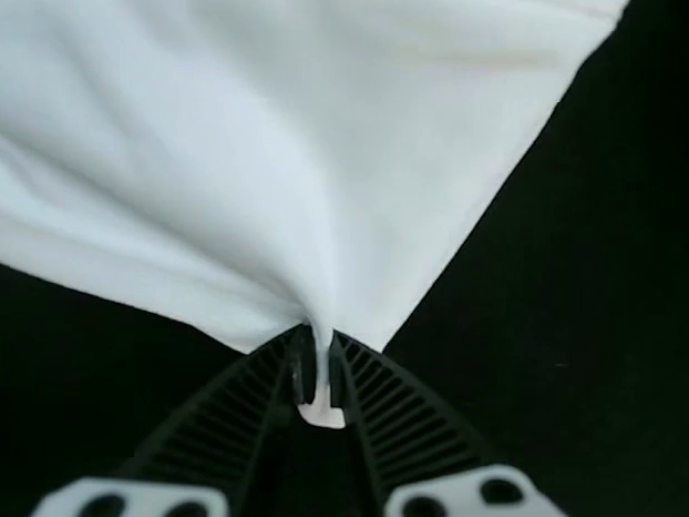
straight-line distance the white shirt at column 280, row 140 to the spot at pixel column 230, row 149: 1.3 cm
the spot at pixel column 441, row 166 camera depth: 12.6 cm
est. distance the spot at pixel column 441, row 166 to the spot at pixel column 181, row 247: 7.0 cm
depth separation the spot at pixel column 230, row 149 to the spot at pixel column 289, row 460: 3.8 cm
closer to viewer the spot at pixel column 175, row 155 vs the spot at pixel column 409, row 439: the spot at pixel column 409, row 439
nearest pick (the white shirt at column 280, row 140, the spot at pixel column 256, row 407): the spot at pixel column 256, row 407
